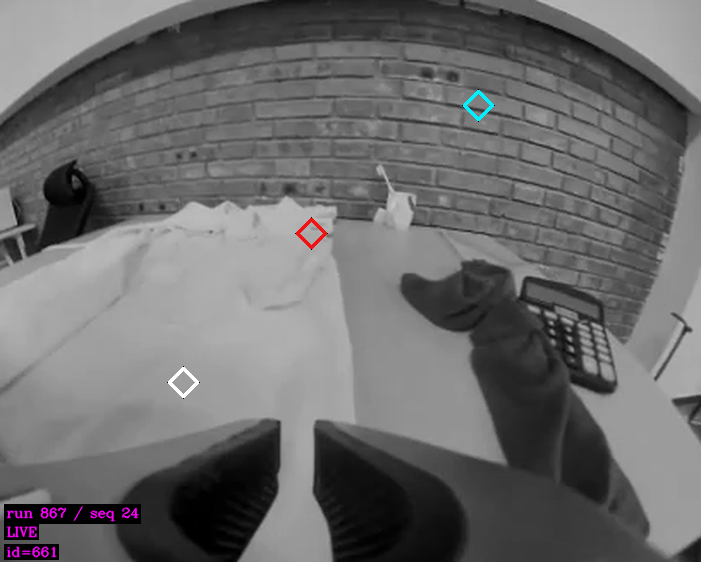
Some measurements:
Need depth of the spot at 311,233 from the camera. 51.0 centimetres from the camera.
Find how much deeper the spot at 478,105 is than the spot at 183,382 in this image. It's 49.9 centimetres farther away.
